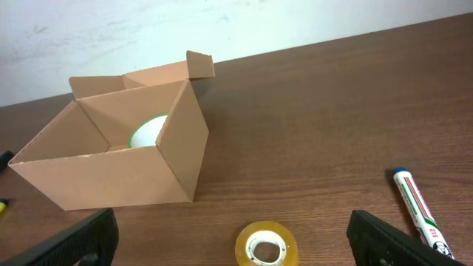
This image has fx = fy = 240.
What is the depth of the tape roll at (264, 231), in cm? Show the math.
True span ≈ 5.5 cm
Edges: (236, 243), (295, 243)
Span in the image = 295 − 236 = 59 px
Distance from the camera = focal length × true span / span in the image = 240 × 5.5 / 59 = 22.4 cm
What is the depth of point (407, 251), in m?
0.064
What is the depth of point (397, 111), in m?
0.334
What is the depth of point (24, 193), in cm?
38.8
